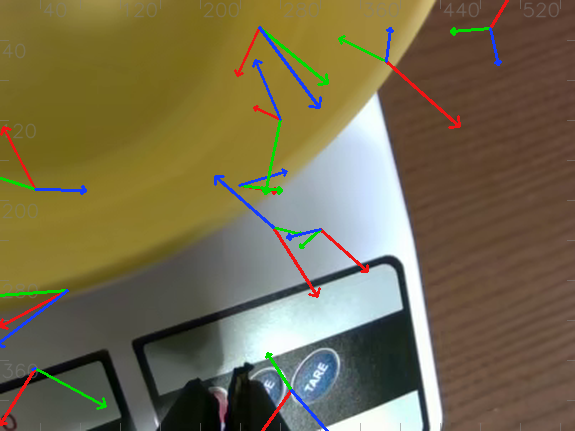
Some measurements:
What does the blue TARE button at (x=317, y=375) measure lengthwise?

Approximately 1.5 cm.

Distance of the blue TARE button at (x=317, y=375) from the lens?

Maybe 11.5 cm.

